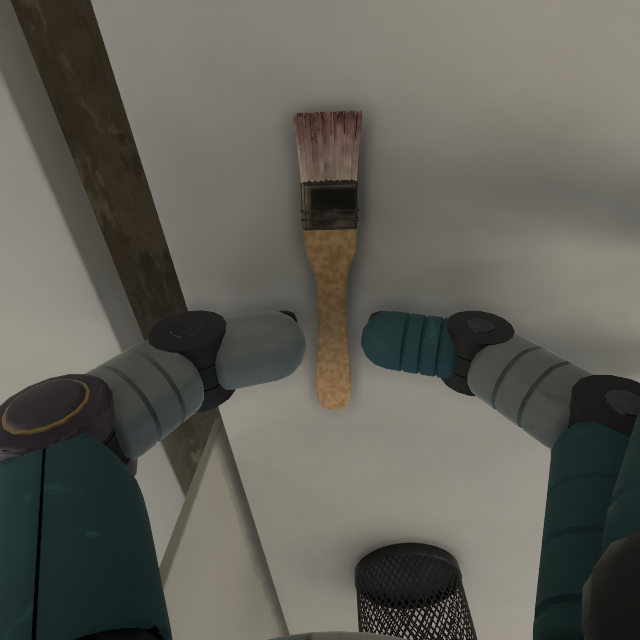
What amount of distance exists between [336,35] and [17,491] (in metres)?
0.17

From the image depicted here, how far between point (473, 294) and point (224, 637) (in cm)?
23.8

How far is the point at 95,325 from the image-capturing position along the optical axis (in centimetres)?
20.6

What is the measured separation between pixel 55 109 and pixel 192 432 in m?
0.91

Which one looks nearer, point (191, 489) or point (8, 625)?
point (8, 625)

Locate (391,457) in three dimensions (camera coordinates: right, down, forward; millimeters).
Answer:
(44, 85, 252)

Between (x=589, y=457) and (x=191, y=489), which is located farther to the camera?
(x=191, y=489)

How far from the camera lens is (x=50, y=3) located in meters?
0.73

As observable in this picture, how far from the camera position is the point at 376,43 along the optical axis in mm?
144

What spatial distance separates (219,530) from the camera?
243 mm

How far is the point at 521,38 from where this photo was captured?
0.14 m

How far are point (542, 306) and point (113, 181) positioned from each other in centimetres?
93.9

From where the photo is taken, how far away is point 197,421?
1.26m

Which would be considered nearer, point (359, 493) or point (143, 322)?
point (359, 493)

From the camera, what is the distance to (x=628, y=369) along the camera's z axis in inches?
8.46

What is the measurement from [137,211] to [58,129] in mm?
819

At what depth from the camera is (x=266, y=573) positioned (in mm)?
346

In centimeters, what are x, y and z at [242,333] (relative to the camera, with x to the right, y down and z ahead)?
(-3.1, 0.5, 16.3)

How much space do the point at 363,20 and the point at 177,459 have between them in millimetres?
258

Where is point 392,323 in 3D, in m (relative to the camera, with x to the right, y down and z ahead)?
(0.030, 0.001, 0.169)

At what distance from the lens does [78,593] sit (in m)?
0.08

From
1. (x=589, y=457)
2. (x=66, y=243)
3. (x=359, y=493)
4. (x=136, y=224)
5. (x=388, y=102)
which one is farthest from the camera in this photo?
(x=136, y=224)

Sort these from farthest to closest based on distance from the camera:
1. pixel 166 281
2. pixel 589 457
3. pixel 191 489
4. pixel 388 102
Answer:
1. pixel 166 281
2. pixel 191 489
3. pixel 388 102
4. pixel 589 457
